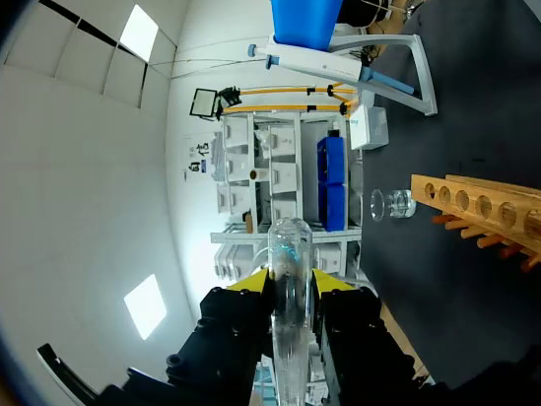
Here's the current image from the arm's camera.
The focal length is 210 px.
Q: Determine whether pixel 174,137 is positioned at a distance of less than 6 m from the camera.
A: Yes
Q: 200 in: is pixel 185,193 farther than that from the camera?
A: No
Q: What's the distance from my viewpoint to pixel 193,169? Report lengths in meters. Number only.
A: 2.442
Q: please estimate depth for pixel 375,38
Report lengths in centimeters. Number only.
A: 22.9
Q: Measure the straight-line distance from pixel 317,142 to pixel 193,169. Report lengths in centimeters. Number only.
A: 151.8
